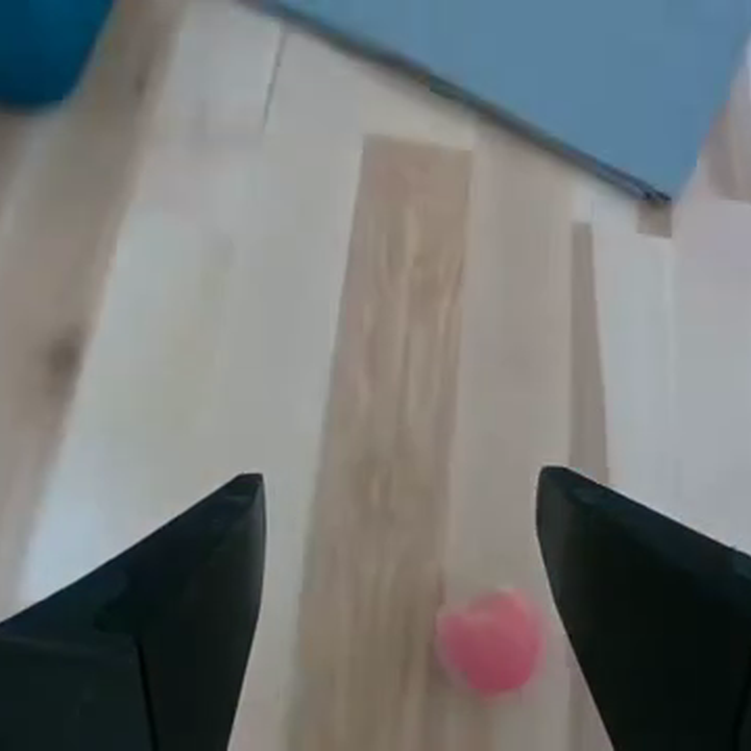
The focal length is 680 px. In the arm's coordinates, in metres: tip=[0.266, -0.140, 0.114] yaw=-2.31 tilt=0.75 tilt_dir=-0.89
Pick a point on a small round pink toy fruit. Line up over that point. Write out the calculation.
Small round pink toy fruit: pixel (489, 633)
Going straight down, the gripper lands at: (314, 583)
Gap right in the image: about 0.056 m
Gap up in the image: about -0.015 m
Image right, in the arm's axes = (cos(yaw), sin(yaw)) = (cos(-2.31), sin(-2.31)) = (-0.674, -0.739)
Image up, in the arm's axes = (-sin(yaw), cos(yaw)) = (0.739, -0.674)
Move = gap right * image right + gap up * image up = 0.056 * (-0.674, -0.739) + (-0.015) * (0.739, -0.674) = (-0.049, -0.031) m
Goal = tip + move = (0.266, -0.140) + (-0.049, -0.031) = (0.217, -0.171) m
Distance to move = sqrt((-0.049)^2 + (-0.031)^2) = 0.058 m
Lined up before moving (within 0.02 m)? 0.058 >= 0.02, so no
